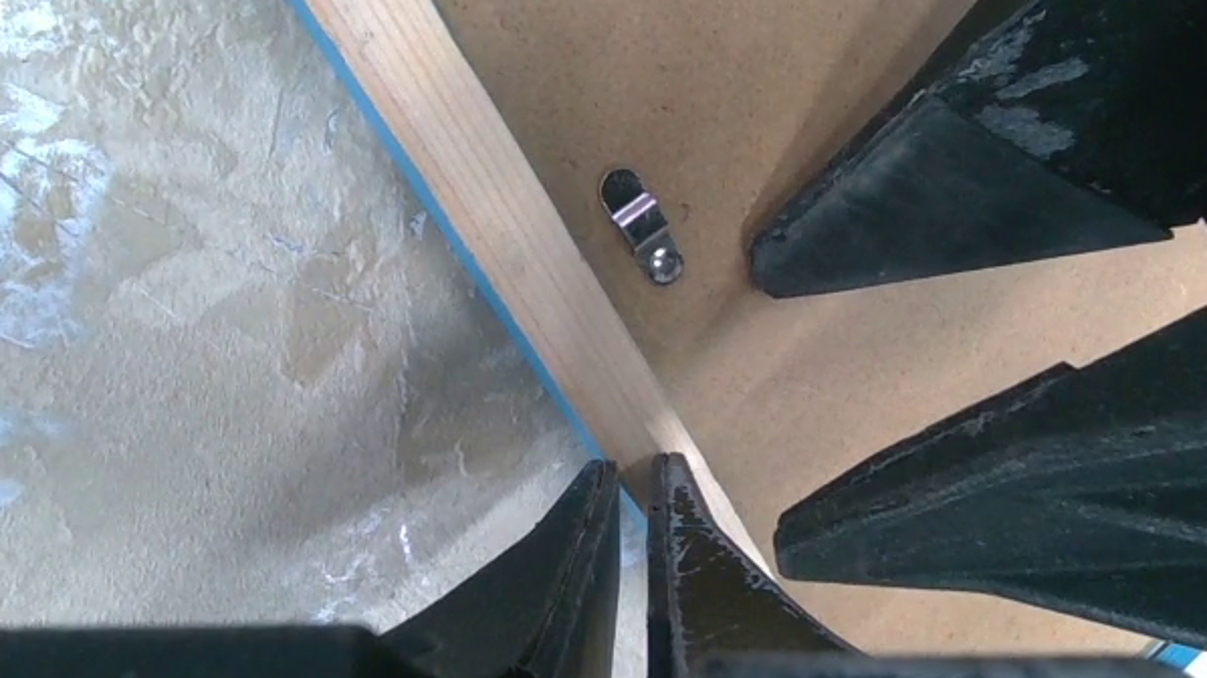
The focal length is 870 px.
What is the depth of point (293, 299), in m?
0.14
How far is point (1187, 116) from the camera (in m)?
0.13
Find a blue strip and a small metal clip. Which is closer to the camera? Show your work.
Blue strip: at (400, 150), depth ≈ 12.1 cm
Small metal clip: at (630, 204), depth ≈ 14.1 cm
Compare the depths: 12.1 < 14.1
Answer: blue strip
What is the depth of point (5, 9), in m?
0.11
